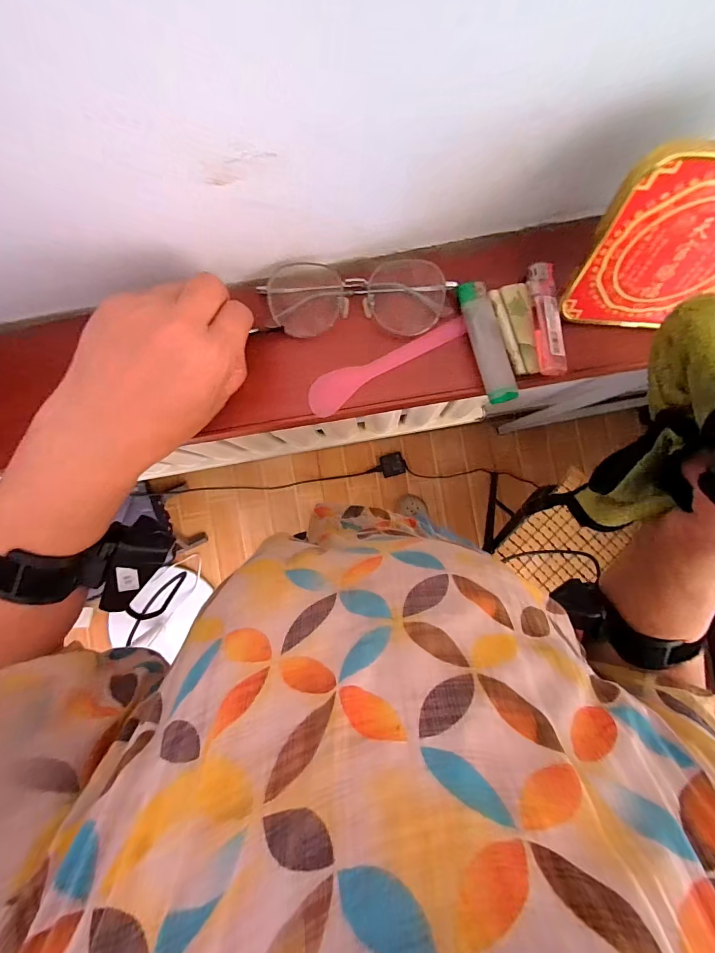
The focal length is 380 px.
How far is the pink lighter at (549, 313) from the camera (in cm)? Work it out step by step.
Edge pixels: (538, 262), (554, 376)
Physical size ≈ 7.9 cm
Size in the image = sqrt((554 - 538)^2 + (376 - 262)^2) = 115 px
Depth = focal length * physical size / size in the image = 380 * 7.9 / 115 = 26.1 cm
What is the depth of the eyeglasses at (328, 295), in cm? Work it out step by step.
Edge pixels: (256, 288), (454, 288)
Physical size ≈ 14.1 cm
Size in the image = 454 - 256 = 198 px
Depth = focal length * physical size / size in the image = 380 * 14.1 / 198 = 27.1 cm
